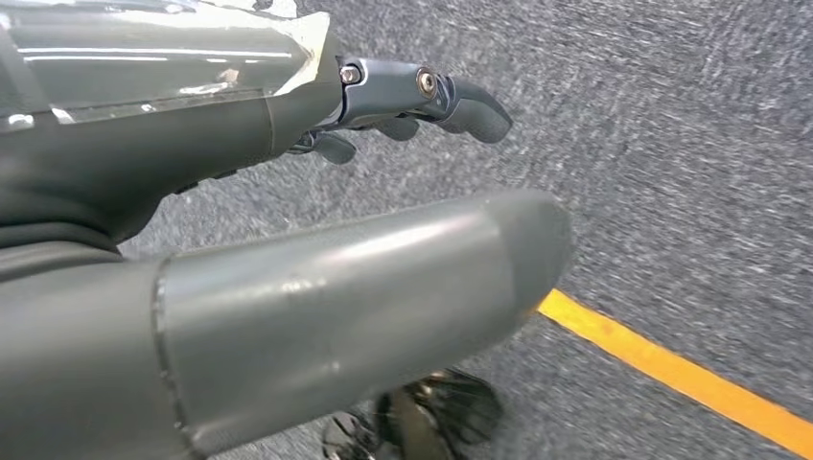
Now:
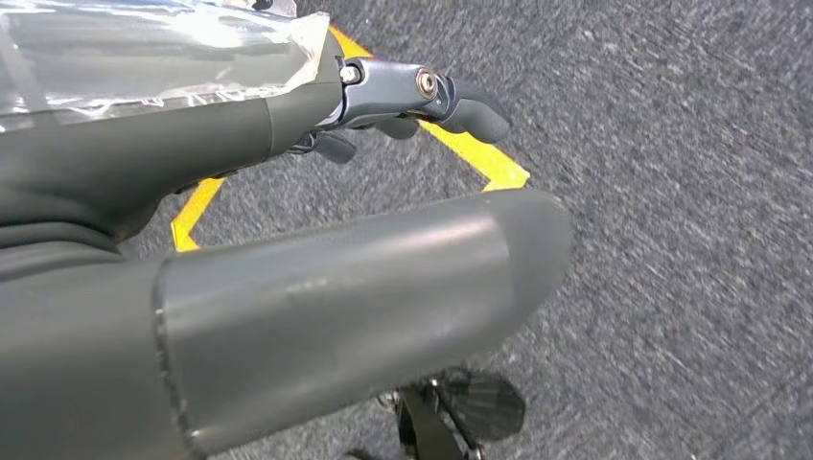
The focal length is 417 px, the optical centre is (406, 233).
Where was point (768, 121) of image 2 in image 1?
out of view
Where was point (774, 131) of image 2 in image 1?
out of view
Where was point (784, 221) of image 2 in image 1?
out of view
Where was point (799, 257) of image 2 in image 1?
out of view
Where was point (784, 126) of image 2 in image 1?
out of view
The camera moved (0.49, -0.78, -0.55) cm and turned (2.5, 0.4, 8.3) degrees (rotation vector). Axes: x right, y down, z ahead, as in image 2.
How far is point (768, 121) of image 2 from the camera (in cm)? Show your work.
In image 1: out of view, so can't triangulate
Depth by eye ≈ 16.3 cm
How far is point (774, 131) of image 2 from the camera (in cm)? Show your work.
In image 1: out of view, so can't triangulate
Depth by eye ≈ 16.3 cm
